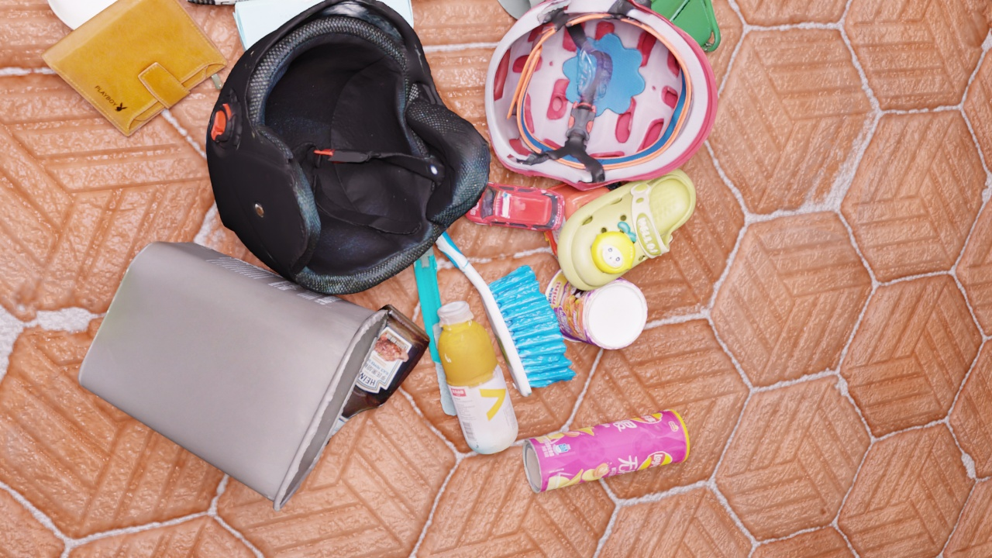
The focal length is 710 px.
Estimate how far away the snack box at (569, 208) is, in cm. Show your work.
Edges: (607, 186), (552, 252)
True span parallel to the image plane ≈ 10.4 cm
Span in pixels = √((607 - 552)² + (252 - 186)²) = 86 px
Depth = focal length · true span / span in pixels = 710 · 10.4 / 86 = 85.9 cm
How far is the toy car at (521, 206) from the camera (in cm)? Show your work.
Edges: (469, 210), (564, 220)
True span parallel to the image plane ≈ 11.0 cm
Span in pixels = √((564 - 469)² + (220 - 210)²) = 96 px
Depth = focal length · true span / span in pixels = 710 · 11.0 / 96 = 81.4 cm
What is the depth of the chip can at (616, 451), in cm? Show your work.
Edges: (524, 467), (687, 432)
True span parallel to the image plane ≈ 21.8 cm
Span in pixels = √((687 - 524)² + (467 - 432)²) = 167 px
Depth = focal length · true span / span in pixels = 710 · 21.8 / 167 = 92.7 cm
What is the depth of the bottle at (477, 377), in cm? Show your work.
Edges: (451, 302), (497, 452)
True span parallel to the image plane ≈ 18.9 cm
Span in pixels = √((497 - 451)² + (452 - 302)²) = 157 px
Depth = focal length · true span / span in pixels = 710 · 18.9 / 157 = 85.5 cm
